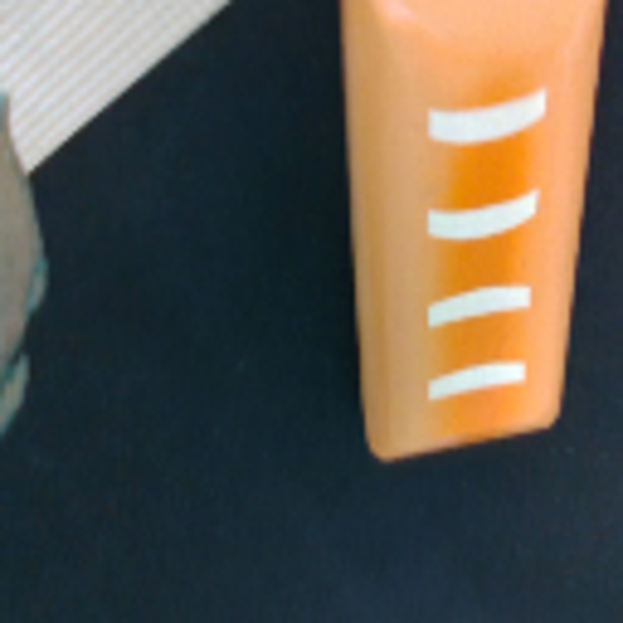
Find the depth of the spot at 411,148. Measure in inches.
4 in
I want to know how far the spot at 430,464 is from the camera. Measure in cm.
17 cm
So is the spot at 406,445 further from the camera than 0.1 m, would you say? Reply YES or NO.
YES
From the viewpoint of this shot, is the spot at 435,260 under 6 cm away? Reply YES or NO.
NO
